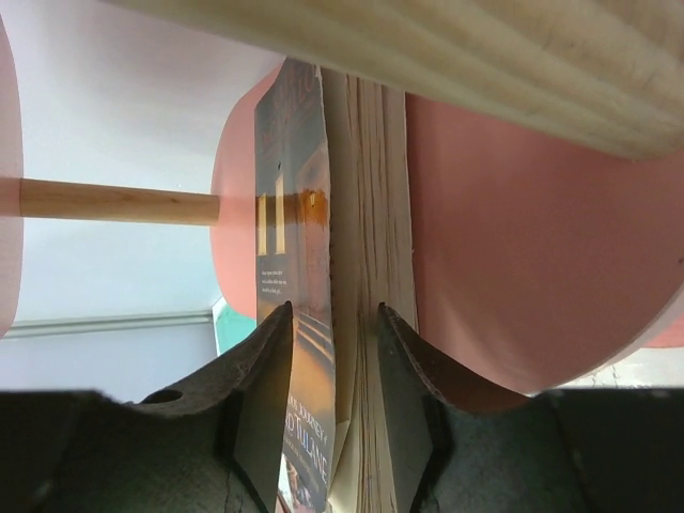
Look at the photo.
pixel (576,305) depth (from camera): 11 cm
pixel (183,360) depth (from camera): 105 cm
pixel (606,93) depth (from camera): 7 cm
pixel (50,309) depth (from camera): 85 cm
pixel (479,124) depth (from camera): 14 cm
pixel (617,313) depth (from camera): 11 cm
